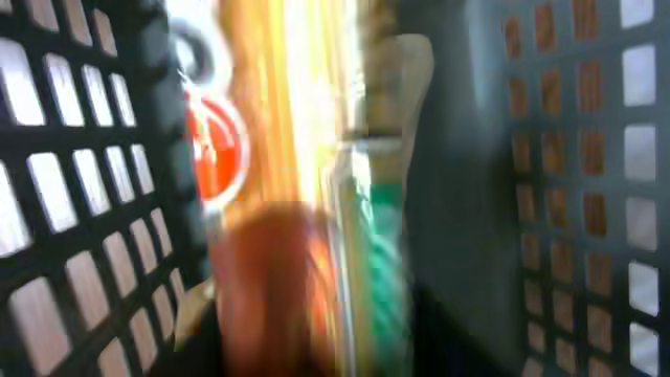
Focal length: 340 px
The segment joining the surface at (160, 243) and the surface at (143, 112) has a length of 7cm.
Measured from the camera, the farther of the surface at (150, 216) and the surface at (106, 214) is the surface at (150, 216).
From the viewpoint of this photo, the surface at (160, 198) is 19cm away.
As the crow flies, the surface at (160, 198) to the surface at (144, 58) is 8cm.
